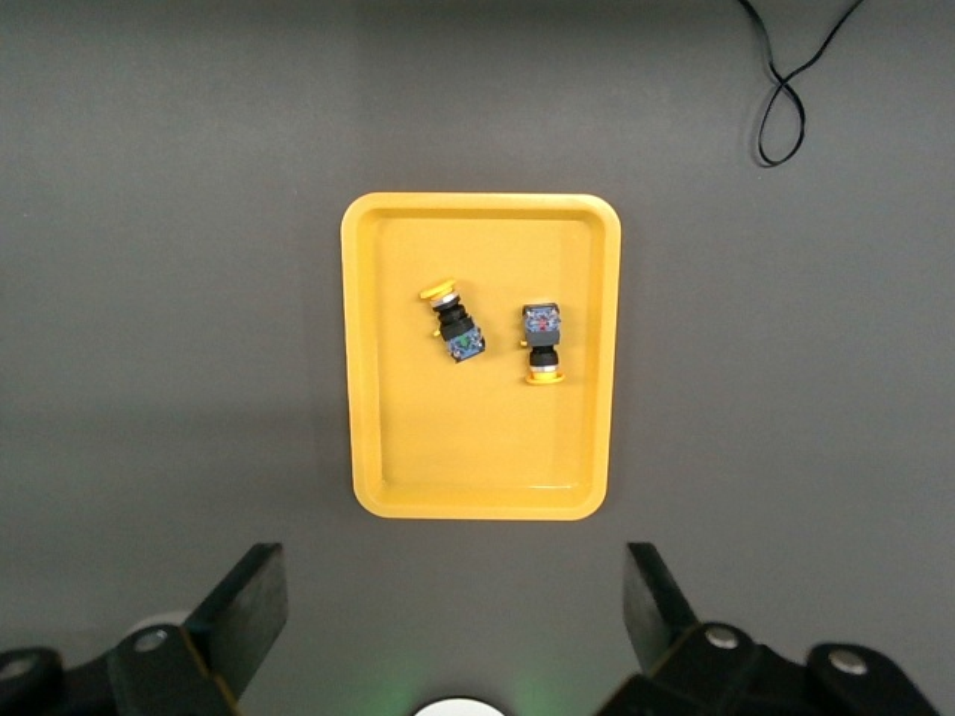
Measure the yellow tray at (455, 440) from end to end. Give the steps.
Real span ≈ 33.4 cm
Endpoints: (478, 518), (481, 195)
Apparent span = sqrt((481 - 478)^2 + (518 - 195)^2) = 323 px
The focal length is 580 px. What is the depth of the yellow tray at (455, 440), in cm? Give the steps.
Depth = focal length * real span / apparent span = 580 * 33.4 / 323 = 60.0 cm
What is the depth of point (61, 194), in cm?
57.6
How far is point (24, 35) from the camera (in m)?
0.55
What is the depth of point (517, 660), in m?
0.68
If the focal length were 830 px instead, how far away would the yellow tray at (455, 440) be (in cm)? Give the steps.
Depth = focal length * real span / apparent span = 830 * 33.4 / 323 = 85.8 cm
